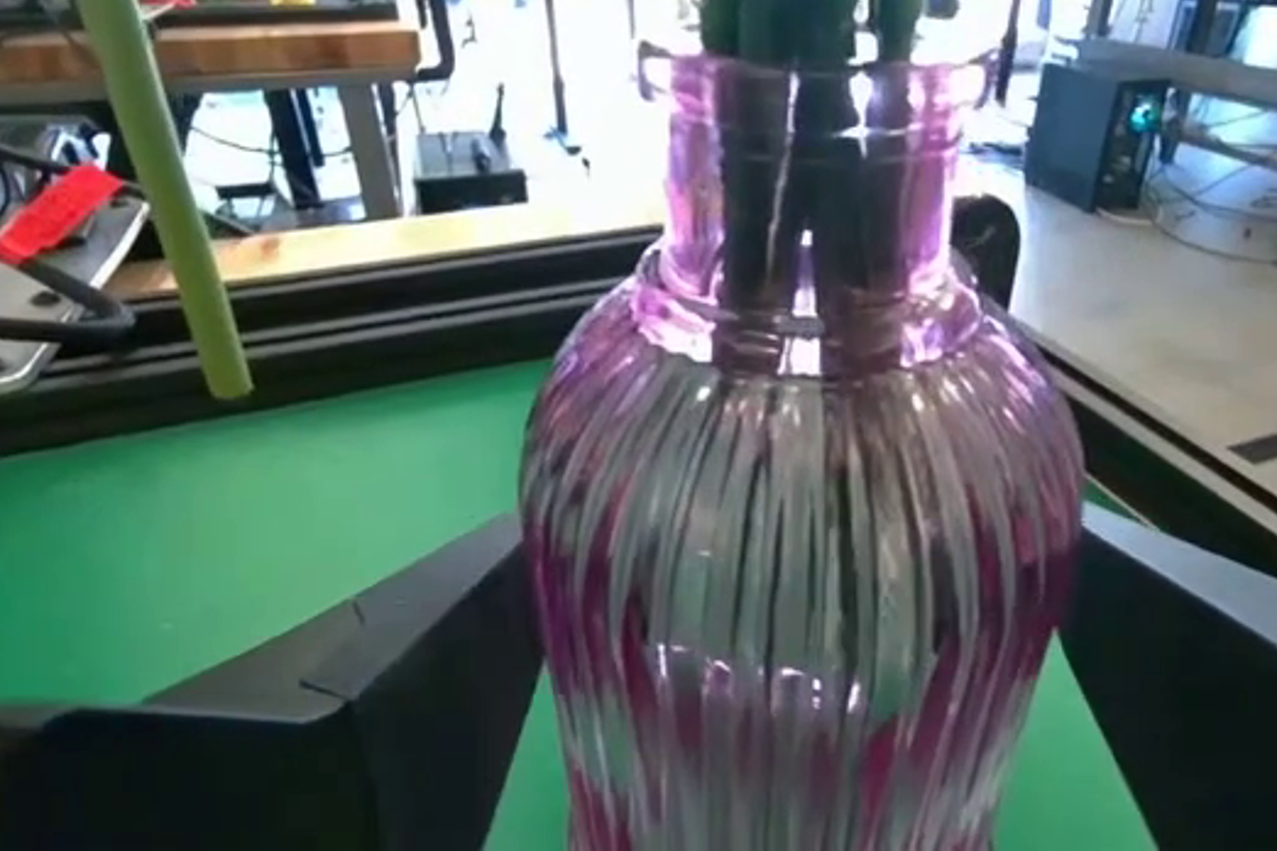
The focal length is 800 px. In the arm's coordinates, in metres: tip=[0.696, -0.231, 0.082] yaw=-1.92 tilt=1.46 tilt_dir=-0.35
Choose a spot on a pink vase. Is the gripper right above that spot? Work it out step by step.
Pink vase: at (801, 475)
Where the gripper would land: (798, 835)
Offset right in the image ~ -0.006 m
Offset up in the image ~ -0.027 m, after correcting for the viewing angle (in raw pixels, the point is above the landing spot)
Image right, in the arm's axes = (cos(yaw), sin(yaw)) = (cos(-1.92), sin(-1.92)) = (-0.342, -0.940)
Image up, in the arm's axes = (-sin(yaw), cos(yaw)) = (0.940, -0.342)
Move = offset right * image right + offset up * image up = -0.006 * (-0.342, -0.940) + (-0.027) * (0.940, -0.342) = (-0.023, 0.015) m
Target = tip + move = (0.696, -0.231) + (-0.023, 0.015) = (0.673, -0.216) m
Length of the move = sqrt((-0.023)**2 + 0.015**2) = 0.027 m
Lined up (within 0.02 m)? 0.027 >= 0.02, so no
